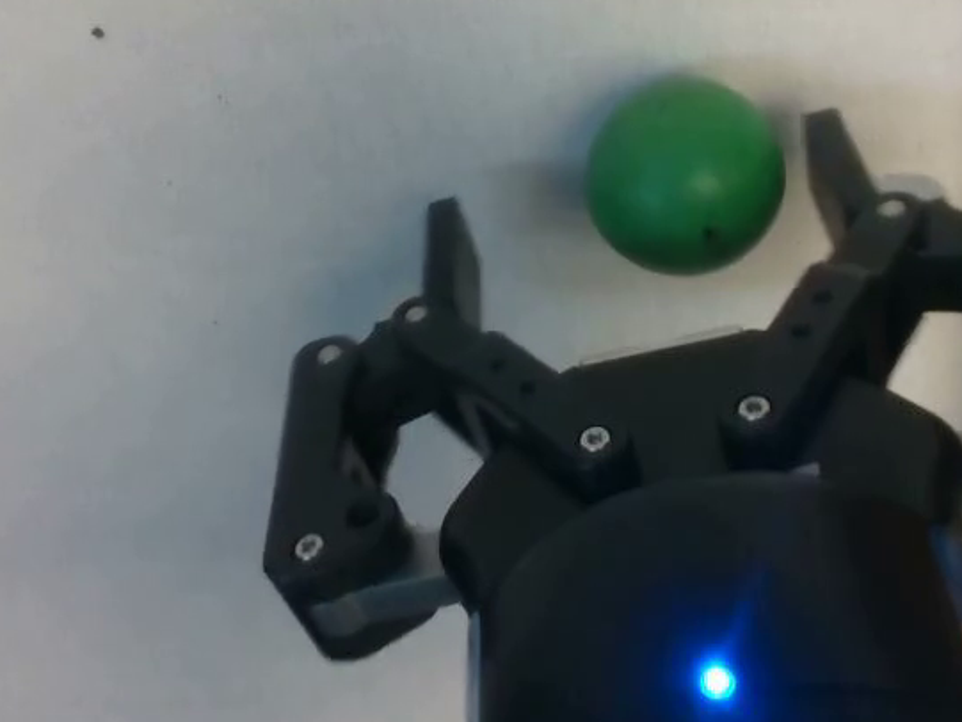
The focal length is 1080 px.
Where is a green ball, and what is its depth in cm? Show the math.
Pixel: (683, 175)
Edges: (630, 258), (740, 94)
Span in the image = √((740 - 630)² + (258 - 94)²) = 197 px
Actual span ≈ 4.2 cm
Depth = focal length · actual span / span in the image = 1080 · 4.2 / 197 = 23.0 cm
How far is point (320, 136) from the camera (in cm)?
26.4
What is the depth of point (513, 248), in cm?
28.4
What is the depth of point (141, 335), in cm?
30.8
